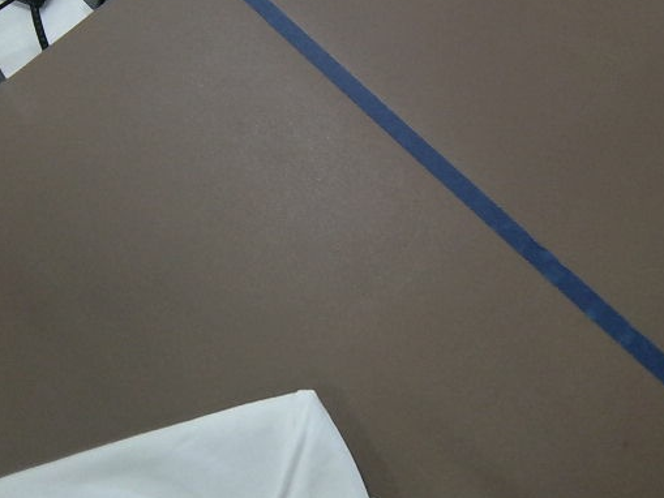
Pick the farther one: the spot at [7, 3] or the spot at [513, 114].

The spot at [7, 3] is the more distant one.

